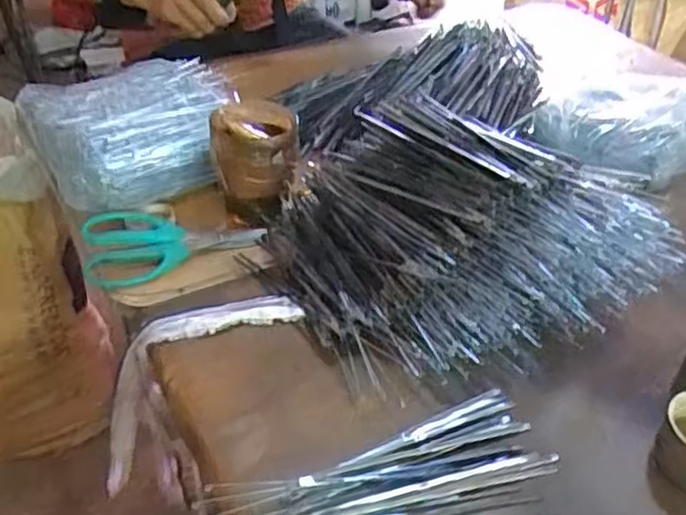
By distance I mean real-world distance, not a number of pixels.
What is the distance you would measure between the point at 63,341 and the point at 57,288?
0.103 meters

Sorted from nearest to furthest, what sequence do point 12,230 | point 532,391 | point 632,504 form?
point 632,504 → point 532,391 → point 12,230

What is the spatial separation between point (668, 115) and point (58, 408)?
1.019m

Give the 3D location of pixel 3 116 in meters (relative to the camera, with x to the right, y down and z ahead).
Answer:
(-0.495, -0.205, 1.061)

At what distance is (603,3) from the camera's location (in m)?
1.643

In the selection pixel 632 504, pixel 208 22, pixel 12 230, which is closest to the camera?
pixel 632 504

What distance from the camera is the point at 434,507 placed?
478 millimetres

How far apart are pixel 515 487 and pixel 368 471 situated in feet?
0.350

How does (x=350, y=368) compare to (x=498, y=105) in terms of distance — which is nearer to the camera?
(x=350, y=368)

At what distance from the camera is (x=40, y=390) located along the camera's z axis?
114.1 cm

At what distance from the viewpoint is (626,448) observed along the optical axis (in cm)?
53.3

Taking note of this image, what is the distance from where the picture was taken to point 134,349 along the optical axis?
621 mm

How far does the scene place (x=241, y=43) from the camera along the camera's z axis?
1260mm

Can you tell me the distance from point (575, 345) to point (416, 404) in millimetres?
164

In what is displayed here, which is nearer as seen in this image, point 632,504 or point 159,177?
point 632,504

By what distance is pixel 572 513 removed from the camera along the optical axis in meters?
0.485

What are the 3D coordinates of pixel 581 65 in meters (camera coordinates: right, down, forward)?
(0.427, -0.343, 1.249)

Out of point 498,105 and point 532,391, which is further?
point 498,105

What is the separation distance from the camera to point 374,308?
58.2 cm

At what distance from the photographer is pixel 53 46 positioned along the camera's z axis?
196.3cm

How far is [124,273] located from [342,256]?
0.209 metres

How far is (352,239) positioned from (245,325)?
4.72 inches

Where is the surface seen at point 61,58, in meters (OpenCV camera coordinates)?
(-0.766, -0.544, 1.982)
